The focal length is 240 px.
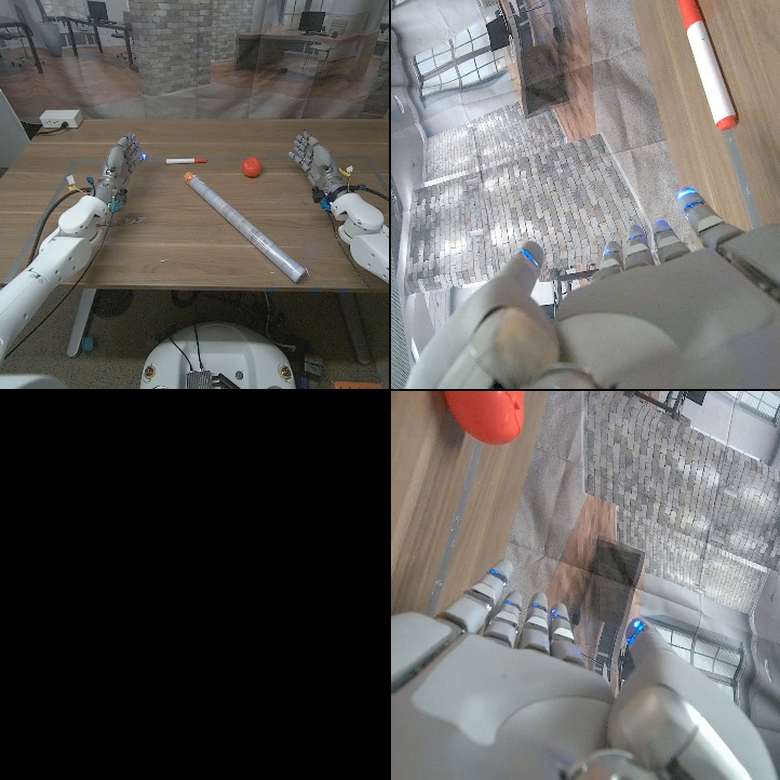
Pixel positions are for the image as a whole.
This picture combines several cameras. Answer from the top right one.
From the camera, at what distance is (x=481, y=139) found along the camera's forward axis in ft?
2.124

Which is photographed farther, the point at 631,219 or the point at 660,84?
the point at 631,219

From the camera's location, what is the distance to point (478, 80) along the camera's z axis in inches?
26.05

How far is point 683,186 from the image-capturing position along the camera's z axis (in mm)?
486

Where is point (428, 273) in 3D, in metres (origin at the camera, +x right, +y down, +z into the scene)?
(-0.451, 0.210, 0.653)

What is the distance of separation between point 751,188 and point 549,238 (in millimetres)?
447

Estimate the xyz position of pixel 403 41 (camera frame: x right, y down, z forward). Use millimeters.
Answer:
(-559, -429, 724)

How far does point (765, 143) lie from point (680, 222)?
346 millimetres

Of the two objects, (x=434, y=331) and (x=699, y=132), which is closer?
(x=699, y=132)

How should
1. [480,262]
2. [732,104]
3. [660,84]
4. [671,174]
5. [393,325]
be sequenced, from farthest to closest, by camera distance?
[393,325], [480,262], [671,174], [660,84], [732,104]

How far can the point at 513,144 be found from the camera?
627 mm

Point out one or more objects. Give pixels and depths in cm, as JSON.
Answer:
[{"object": "marker", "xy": [708, 65], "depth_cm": 24.8}]

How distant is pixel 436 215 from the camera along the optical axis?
65.9 cm

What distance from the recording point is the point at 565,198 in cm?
59.2

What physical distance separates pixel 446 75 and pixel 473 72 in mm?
89

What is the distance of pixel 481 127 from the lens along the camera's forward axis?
646 millimetres

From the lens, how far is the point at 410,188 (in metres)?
0.681

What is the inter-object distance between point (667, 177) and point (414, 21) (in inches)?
32.64
